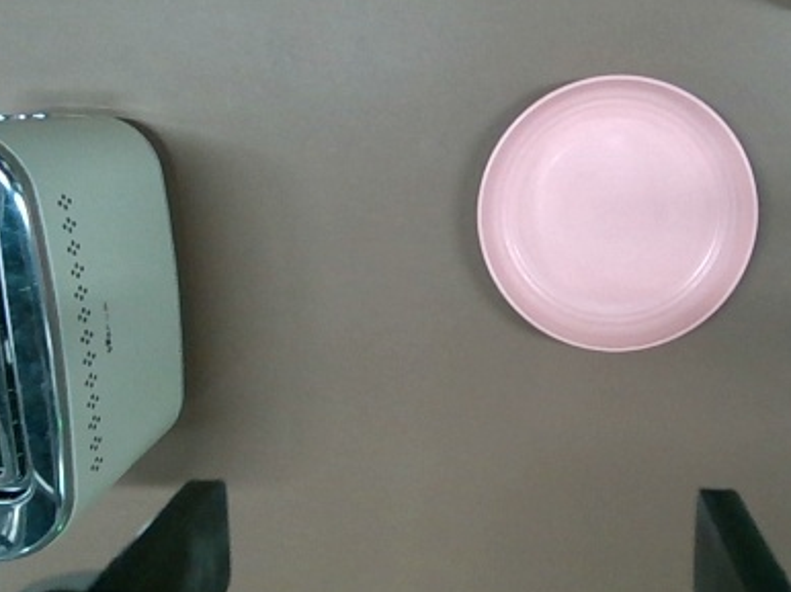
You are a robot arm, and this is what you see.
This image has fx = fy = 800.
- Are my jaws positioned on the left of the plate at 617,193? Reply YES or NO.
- YES
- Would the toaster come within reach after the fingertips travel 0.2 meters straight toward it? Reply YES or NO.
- NO
